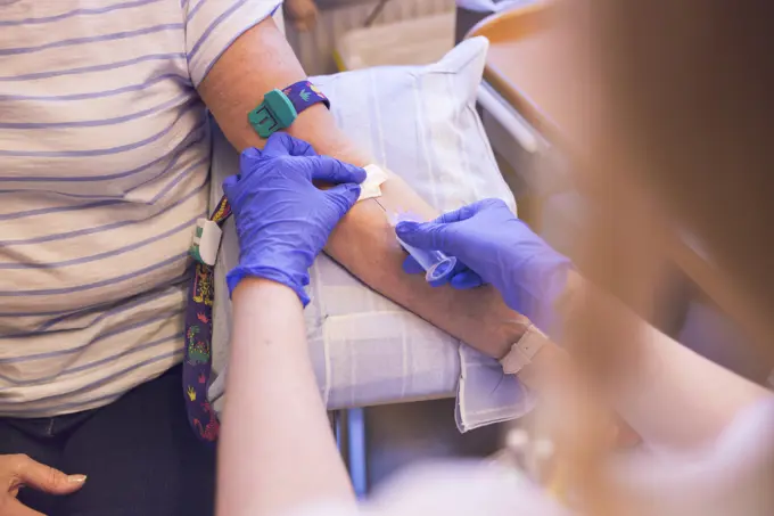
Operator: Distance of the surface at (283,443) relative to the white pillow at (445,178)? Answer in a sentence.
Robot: I'd say 0.384 m.
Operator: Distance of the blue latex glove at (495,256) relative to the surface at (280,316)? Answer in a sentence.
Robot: I'd say 0.203 m.
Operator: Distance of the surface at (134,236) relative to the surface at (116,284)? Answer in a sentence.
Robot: I'd say 0.053 m.
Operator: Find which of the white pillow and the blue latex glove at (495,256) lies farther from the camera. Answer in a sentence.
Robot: That would be the white pillow.
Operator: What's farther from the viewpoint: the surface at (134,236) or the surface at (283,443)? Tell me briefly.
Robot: The surface at (134,236).
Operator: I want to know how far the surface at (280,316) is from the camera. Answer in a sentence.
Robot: The surface at (280,316) sits about 0.751 m away.
